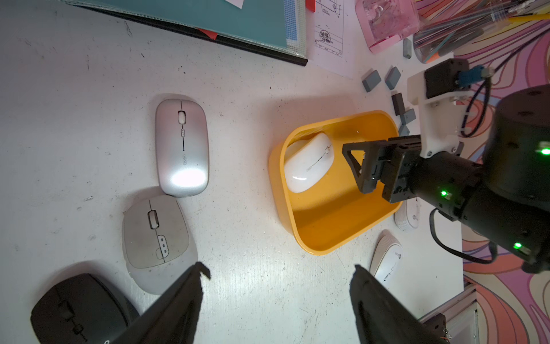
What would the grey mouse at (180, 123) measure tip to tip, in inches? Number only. 4.3
